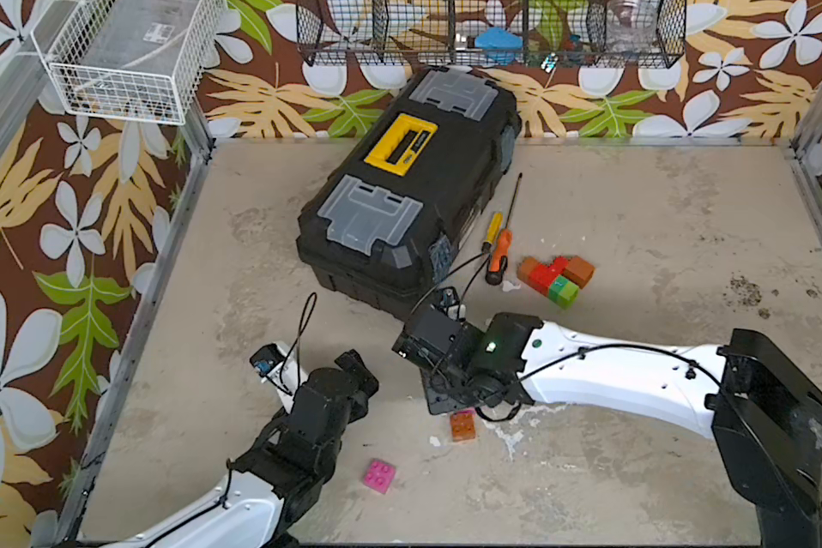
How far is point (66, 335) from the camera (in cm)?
85.6
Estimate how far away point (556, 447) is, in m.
0.866
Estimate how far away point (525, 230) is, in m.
1.095
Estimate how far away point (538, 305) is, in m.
1.010
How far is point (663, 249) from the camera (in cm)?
107.7
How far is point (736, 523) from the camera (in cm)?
81.1
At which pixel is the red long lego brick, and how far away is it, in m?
(543, 275), 1.024 m
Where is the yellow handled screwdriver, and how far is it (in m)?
(495, 224), 1.092 m
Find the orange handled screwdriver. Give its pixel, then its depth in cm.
(501, 248), 105.7 cm
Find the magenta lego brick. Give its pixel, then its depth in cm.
(378, 475), 82.5 cm
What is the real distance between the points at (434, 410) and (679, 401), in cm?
34.0
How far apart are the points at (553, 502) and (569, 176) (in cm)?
57.3
